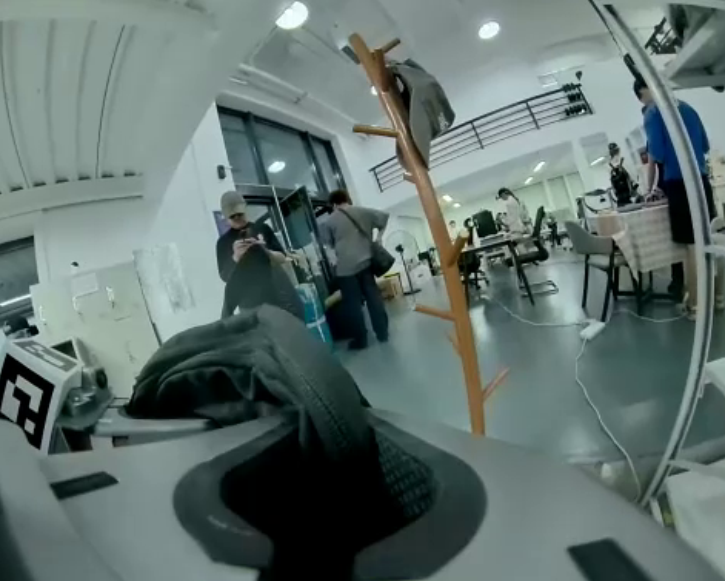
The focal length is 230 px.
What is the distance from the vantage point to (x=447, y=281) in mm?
452

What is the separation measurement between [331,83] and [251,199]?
10.810ft

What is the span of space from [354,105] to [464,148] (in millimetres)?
2895

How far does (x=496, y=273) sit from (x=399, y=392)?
3701 mm

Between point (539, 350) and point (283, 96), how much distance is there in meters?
5.610

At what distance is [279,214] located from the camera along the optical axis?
12.183 ft

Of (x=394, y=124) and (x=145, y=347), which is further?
(x=145, y=347)

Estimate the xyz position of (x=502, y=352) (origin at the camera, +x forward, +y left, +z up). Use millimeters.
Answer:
(1667, -1095, -471)

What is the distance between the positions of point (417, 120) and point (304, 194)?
3.476m

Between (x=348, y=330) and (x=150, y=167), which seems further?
(x=348, y=330)

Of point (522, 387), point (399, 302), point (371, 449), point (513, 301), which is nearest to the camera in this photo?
point (371, 449)

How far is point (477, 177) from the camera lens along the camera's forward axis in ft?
17.274

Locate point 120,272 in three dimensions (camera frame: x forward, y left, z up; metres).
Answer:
(1.301, 1.947, 0.157)

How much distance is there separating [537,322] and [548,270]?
1966 mm

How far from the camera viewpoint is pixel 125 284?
1.325 metres

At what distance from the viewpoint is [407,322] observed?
3.234m

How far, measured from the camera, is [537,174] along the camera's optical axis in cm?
486.5

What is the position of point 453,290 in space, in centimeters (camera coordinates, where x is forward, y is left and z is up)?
(45.1, -18.0, 0.0)

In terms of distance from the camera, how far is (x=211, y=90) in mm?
1081

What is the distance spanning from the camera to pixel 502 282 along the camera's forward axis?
3501 millimetres

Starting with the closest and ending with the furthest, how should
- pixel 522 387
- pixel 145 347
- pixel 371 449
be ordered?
pixel 371 449 < pixel 522 387 < pixel 145 347

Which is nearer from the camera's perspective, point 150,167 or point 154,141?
point 154,141

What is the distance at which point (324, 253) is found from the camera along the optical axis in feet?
12.066
